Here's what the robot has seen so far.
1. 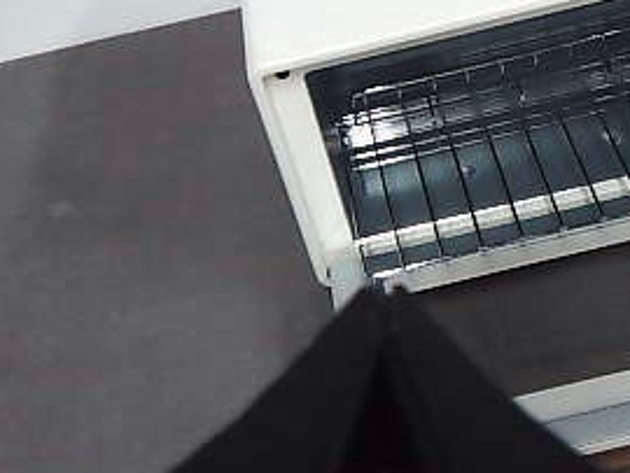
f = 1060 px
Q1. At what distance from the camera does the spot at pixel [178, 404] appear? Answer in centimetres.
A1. The spot at pixel [178, 404] lies at roughly 67 cm from the camera.

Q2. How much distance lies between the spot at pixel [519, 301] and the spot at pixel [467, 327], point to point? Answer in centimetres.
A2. Measured in 3D, the distance from the spot at pixel [519, 301] to the spot at pixel [467, 327] is 4 cm.

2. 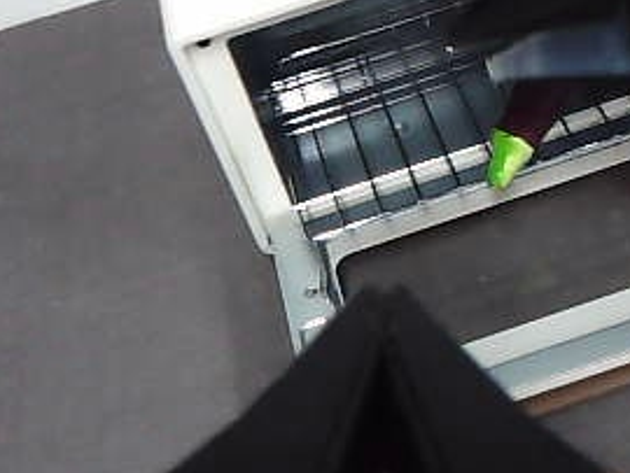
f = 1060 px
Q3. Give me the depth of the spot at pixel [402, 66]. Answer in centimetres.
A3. Relative to the camera, the spot at pixel [402, 66] sits at a depth of 73 cm.

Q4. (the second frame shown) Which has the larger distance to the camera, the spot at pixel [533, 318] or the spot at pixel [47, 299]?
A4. Of the spot at pixel [533, 318] and the spot at pixel [47, 299], the one with the larger depth is the spot at pixel [47, 299].

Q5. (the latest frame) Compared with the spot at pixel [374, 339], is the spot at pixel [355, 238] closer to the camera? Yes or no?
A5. No.

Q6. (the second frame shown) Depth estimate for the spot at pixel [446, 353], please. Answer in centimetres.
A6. The z-distance from the camera to the spot at pixel [446, 353] is 11 cm.

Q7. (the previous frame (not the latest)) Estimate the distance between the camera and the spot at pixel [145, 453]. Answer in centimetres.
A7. The distance from the camera to the spot at pixel [145, 453] is 65 cm.

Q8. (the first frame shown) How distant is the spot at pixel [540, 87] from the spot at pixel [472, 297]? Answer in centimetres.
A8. The spot at pixel [472, 297] and the spot at pixel [540, 87] sit about 16 cm from each other.

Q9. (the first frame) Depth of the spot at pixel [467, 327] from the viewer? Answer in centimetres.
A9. The camera is separated from the spot at pixel [467, 327] by 66 cm.

